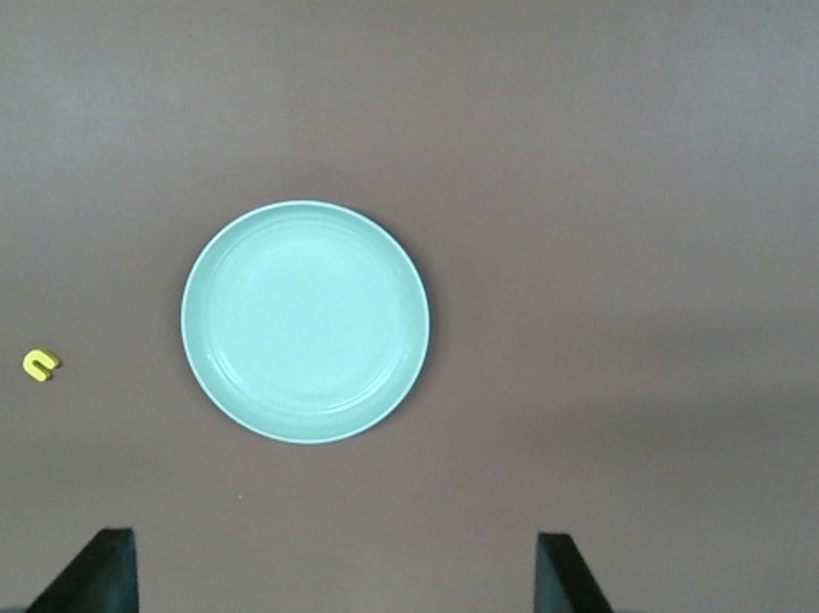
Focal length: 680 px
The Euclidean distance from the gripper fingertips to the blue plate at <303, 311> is 40.8 centimeters.
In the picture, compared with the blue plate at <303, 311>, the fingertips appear lower.
